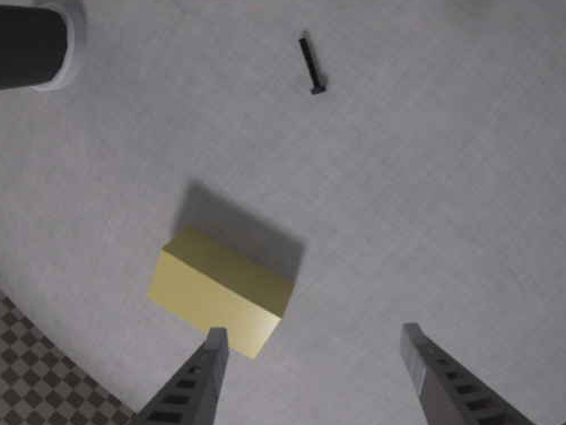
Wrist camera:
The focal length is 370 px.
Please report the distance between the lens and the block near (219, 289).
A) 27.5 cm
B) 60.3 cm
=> A
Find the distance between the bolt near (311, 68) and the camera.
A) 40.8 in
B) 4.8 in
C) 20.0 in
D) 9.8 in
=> D
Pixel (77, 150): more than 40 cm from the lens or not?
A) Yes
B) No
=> B
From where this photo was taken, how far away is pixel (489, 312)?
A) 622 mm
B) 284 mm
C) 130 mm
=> B
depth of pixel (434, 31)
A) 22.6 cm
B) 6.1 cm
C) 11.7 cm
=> A
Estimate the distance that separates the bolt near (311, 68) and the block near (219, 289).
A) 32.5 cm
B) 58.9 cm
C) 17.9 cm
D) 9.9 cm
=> C
